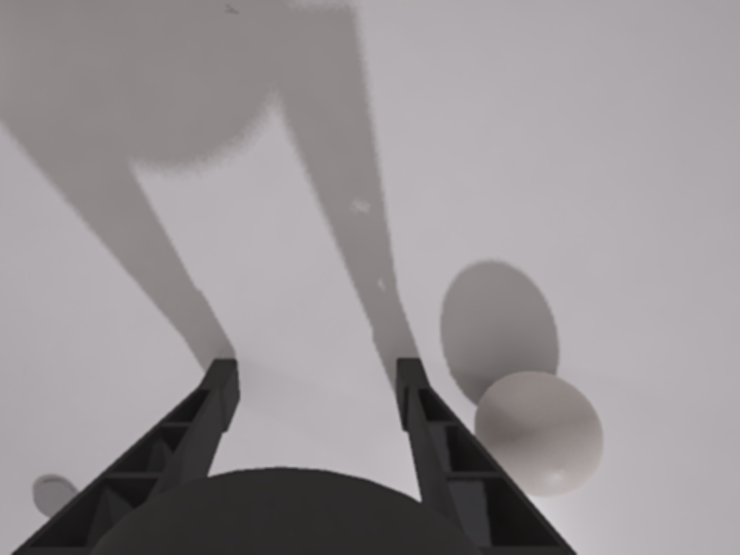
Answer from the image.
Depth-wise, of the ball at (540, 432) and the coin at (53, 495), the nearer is the ball.
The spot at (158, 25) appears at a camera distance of 0.15 meters.
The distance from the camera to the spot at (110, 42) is 0.15 meters.
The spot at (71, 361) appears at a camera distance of 0.18 meters.
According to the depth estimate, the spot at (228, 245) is 0.17 meters from the camera.
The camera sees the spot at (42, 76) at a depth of 0.15 meters.
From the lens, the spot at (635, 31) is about 0.15 meters away.
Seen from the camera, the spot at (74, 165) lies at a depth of 0.16 meters.
